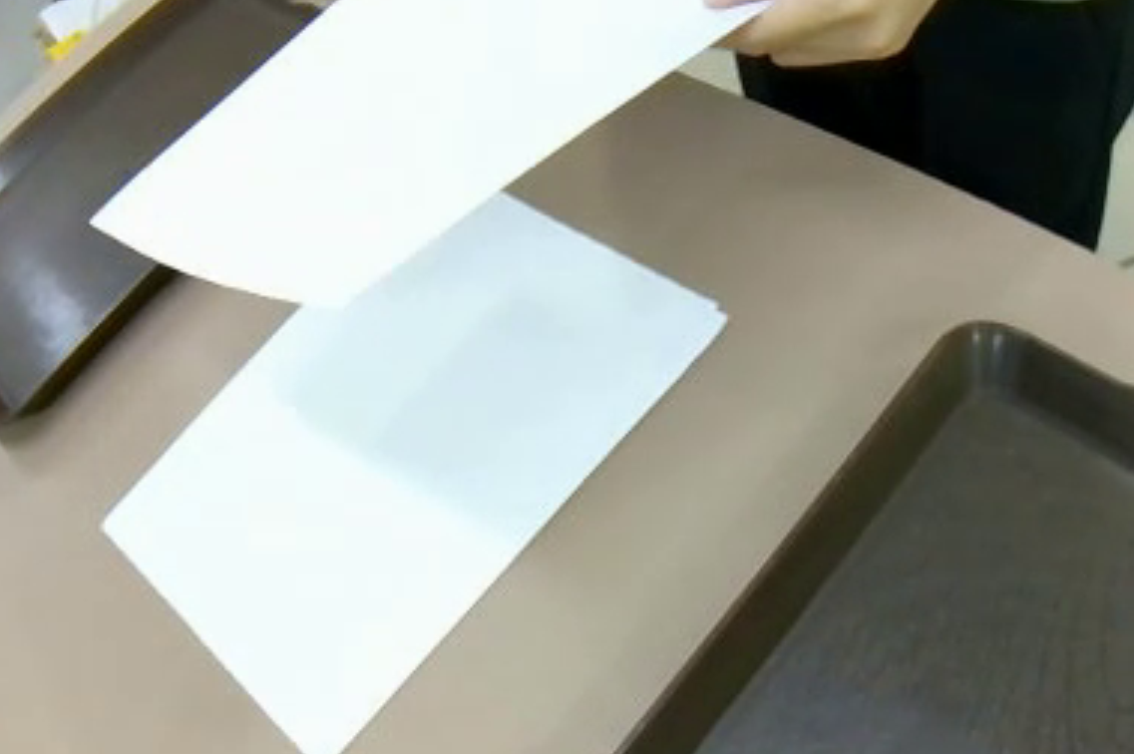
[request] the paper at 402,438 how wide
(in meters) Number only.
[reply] 0.295
